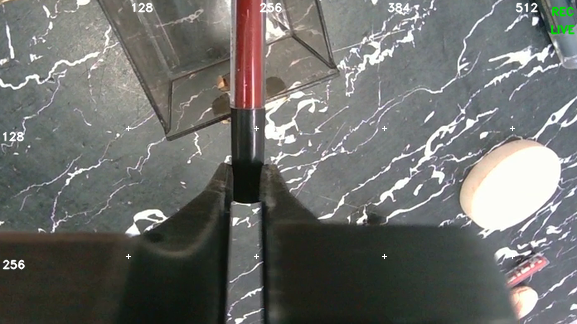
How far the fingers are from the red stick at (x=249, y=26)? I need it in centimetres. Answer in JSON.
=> {"value_cm": 5.8}
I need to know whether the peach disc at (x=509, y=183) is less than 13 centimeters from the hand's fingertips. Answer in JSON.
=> {"value": false}
